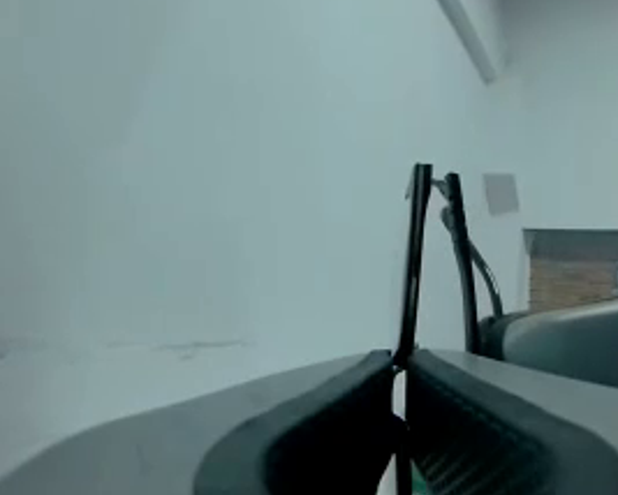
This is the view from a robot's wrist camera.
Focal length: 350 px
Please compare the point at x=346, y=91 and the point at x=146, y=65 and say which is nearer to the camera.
point at x=146, y=65

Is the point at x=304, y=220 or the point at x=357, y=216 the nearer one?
point at x=304, y=220

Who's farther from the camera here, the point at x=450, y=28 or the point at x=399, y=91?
point at x=450, y=28

